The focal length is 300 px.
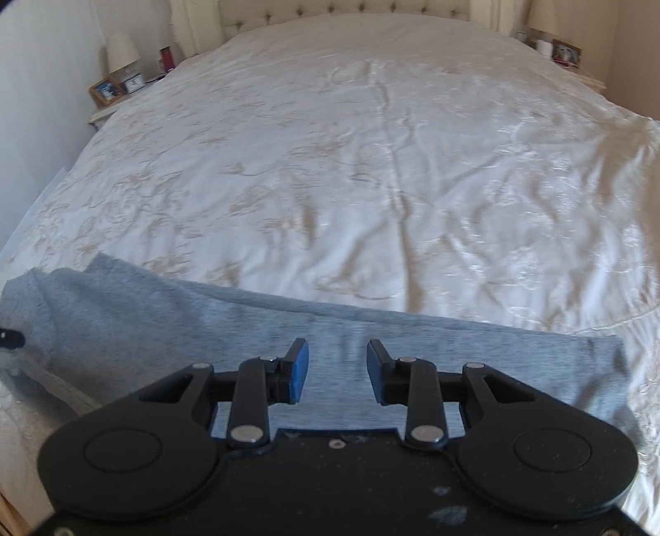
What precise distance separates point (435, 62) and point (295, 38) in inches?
24.66

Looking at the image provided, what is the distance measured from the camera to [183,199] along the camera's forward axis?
40.1 cm

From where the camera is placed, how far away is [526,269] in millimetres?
298

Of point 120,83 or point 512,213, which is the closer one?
point 512,213

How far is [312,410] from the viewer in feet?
0.72

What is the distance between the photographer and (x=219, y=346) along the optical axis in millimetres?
262

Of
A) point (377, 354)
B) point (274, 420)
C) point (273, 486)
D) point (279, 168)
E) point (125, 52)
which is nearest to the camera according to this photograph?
point (273, 486)

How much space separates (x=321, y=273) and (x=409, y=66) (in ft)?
2.58

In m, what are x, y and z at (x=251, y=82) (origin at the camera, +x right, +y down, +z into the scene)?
(-0.258, -0.548, 0.742)

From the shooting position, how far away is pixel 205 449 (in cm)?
4.8

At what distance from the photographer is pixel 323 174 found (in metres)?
0.40

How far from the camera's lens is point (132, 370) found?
24.7 cm

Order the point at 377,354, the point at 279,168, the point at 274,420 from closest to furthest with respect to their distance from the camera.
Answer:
the point at 377,354 → the point at 274,420 → the point at 279,168

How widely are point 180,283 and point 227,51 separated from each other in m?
1.23

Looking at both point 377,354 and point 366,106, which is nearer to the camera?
point 377,354

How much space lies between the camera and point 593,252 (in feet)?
0.98

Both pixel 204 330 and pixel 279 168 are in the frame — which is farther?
pixel 279 168

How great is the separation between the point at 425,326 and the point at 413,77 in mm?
702

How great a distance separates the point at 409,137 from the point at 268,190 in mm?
244

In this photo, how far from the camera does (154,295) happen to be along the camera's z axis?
287 millimetres

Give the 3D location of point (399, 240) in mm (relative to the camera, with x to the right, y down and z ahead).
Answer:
(65, -33, 328)

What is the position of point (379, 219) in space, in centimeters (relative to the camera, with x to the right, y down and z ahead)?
(4.6, -6.0, 35.0)

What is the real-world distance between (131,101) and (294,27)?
0.78 m
